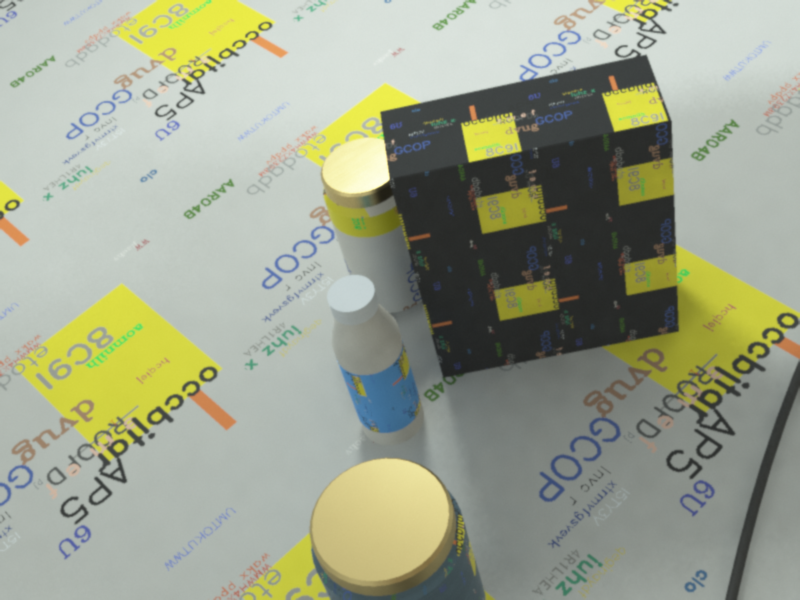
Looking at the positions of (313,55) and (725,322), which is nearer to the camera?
(725,322)

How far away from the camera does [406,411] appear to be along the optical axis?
838 millimetres

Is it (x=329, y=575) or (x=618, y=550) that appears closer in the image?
(x=329, y=575)

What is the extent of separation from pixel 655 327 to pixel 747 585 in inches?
7.76

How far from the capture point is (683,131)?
1.001m

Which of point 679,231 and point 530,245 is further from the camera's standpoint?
point 679,231

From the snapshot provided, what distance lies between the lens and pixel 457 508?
27.52 inches

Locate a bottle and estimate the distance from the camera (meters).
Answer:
[374, 362], 0.789 meters

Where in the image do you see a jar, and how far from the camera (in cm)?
(392, 536), 67.4 cm

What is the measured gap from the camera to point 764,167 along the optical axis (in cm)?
95.9

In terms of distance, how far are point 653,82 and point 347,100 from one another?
41.0cm

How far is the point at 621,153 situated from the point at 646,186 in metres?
0.034

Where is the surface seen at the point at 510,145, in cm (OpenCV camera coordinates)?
(6.5, -9.1, 73.8)

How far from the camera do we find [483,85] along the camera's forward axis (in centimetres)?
108.4

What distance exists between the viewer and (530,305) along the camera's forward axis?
32.93 inches

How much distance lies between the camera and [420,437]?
2.814 feet

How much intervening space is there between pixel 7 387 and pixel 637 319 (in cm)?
47.9

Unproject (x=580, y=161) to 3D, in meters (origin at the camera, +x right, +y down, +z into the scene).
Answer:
(0.107, -0.082, 0.743)

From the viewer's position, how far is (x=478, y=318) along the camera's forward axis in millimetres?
841
